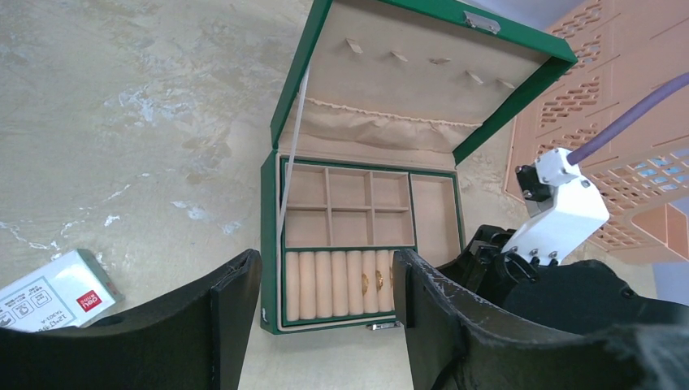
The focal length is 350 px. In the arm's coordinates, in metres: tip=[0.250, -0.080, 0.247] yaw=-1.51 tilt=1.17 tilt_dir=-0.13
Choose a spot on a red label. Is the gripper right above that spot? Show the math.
Red label: at (89, 301)
Spot straight below the gripper: (246, 284)
Error right in the image: about -0.124 m
Error up in the image: about -0.017 m
Image right, in the arm's axes = (cos(yaw), sin(yaw)) = (cos(-1.51), sin(-1.51)) = (0.061, -0.998)
Image up, in the arm's axes = (-sin(yaw), cos(yaw)) = (0.998, 0.061)
Move = error right * image right + error up * image up = -0.124 * (0.061, -0.998) + (-0.017) * (0.998, 0.061) = (-0.025, 0.123) m
New position = tip + move = (0.250, -0.080) + (-0.025, 0.123) = (0.225, 0.043) m
Distance to move = sqrt((-0.025)^2 + 0.123^2) = 0.126 m
Lined up (within 0.02 m)? 0.126 >= 0.02, so no
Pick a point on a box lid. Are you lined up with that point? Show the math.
Box lid: at (429, 69)
Spot straight below the gripper: (246, 284)
Error right in the image: about 0.113 m
Error up in the image: about 0.175 m
Image right, in the arm's axes = (cos(yaw), sin(yaw)) = (cos(-1.51), sin(-1.51)) = (0.061, -0.998)
Image up, in the arm's axes = (-sin(yaw), cos(yaw)) = (0.998, 0.061)
Move = error right * image right + error up * image up = 0.113 * (0.061, -0.998) + 0.175 * (0.998, 0.061) = (0.182, -0.102) m
New position = tip + move = (0.250, -0.080) + (0.182, -0.102) = (0.432, -0.182) m
Distance to move = sqrt(0.182^2 + (-0.102)^2) = 0.209 m
Lined up (within 0.02 m)? 0.209 >= 0.02, so no
